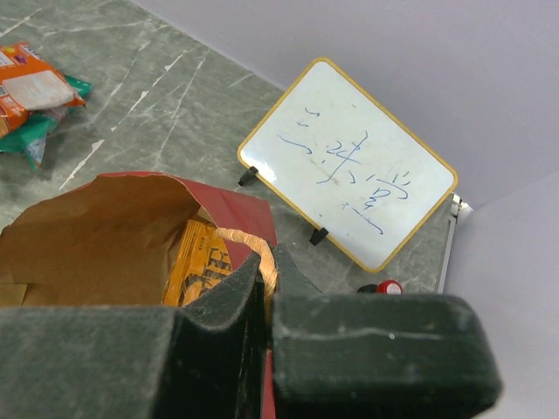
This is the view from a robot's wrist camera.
**To bring the orange snack packet seen at [196, 266] to the small whiteboard seen at [349, 166], should the robot move it toward the left or the right side of the image?**
Right

**Is the small whiteboard seen at [349, 166] too wide for a parallel gripper with a 46 centimeters stroke? True or false?**
False

**What horizontal direction, left or right, takes the orange snack packet seen at [196, 266] to the red-capped marker seen at [389, 286] in this picture?**
Right

**Down or up: in the picture, where is the small whiteboard seen at [349, 166] compared with the orange snack packet seen at [196, 266]?**
Up

**The red-capped marker seen at [389, 286] is the goal: which vertical direction on screen gets the small whiteboard seen at [349, 166] there?**
Down

